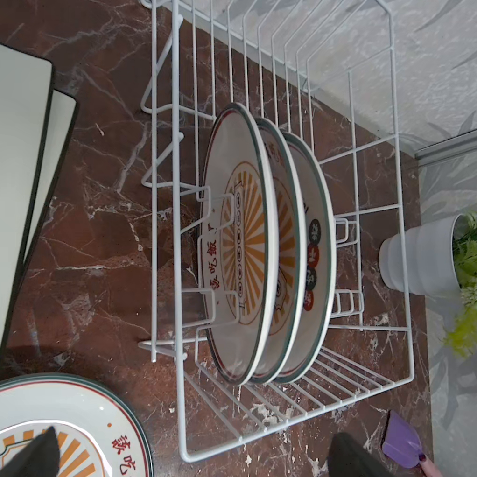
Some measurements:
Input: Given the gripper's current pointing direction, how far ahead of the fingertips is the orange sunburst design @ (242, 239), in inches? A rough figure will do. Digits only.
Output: 6
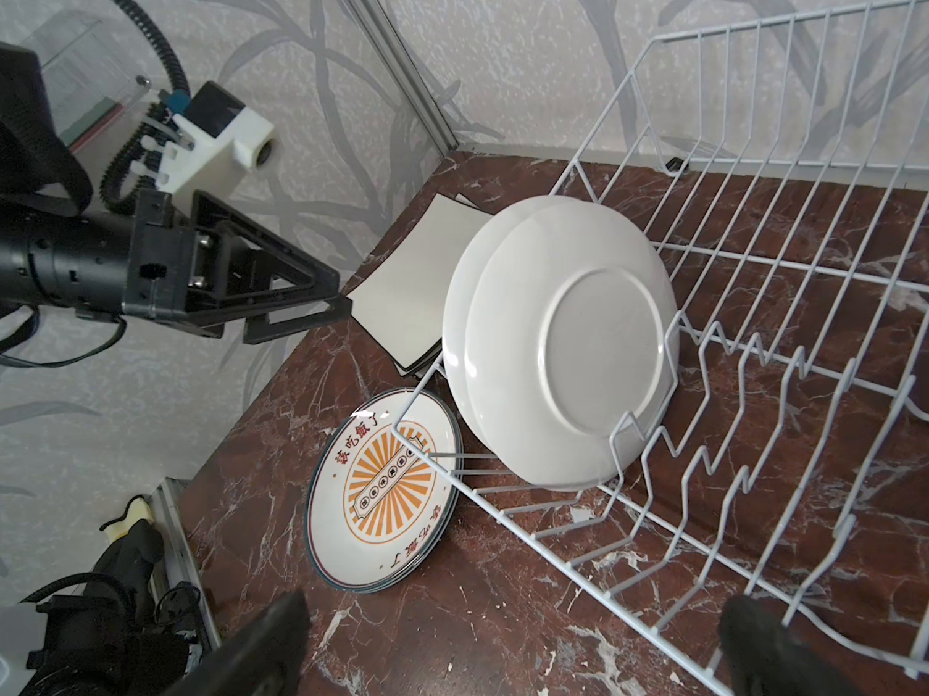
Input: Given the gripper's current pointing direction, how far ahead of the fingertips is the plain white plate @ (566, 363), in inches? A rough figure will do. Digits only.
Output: 7
